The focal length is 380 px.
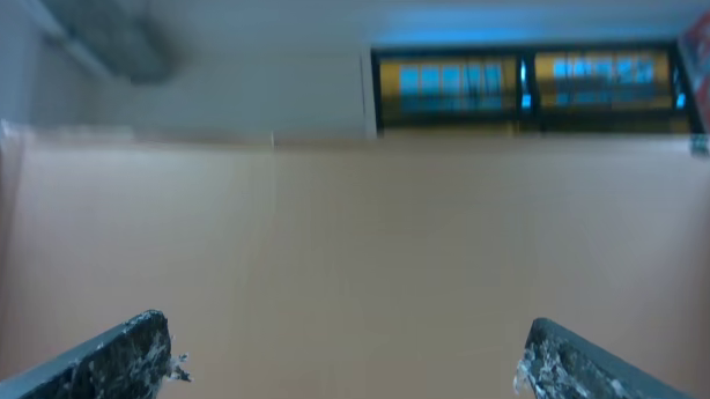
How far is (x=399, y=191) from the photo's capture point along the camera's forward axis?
2.451ft

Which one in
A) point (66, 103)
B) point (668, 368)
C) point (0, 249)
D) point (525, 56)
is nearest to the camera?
point (0, 249)

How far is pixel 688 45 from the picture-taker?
8.861 ft

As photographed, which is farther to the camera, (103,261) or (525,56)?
(525,56)

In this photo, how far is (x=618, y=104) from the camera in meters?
2.836

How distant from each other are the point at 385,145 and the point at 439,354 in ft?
1.360

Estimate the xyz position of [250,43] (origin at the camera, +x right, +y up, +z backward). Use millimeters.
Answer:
(-798, 1189, -2846)

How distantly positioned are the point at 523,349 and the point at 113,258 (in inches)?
30.82

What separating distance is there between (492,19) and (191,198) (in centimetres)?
287.2

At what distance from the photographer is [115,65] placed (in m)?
2.605

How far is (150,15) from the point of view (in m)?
2.652

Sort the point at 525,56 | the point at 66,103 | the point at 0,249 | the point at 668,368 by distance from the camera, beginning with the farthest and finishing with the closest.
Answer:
the point at 525,56 > the point at 66,103 > the point at 668,368 > the point at 0,249

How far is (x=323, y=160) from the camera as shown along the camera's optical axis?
29.58 inches

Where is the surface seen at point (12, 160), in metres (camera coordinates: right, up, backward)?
(-0.654, 0.075, -0.705)

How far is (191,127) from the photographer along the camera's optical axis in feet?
8.738

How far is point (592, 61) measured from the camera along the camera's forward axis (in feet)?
9.583

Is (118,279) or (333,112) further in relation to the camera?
(333,112)

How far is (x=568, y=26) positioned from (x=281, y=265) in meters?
3.194

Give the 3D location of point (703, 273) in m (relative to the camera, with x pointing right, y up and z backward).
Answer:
(0.714, -0.152, -0.764)

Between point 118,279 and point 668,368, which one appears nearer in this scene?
point 118,279

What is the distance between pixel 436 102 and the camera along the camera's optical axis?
2809mm

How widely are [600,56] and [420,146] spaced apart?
2993 millimetres

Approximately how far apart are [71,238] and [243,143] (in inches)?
14.12
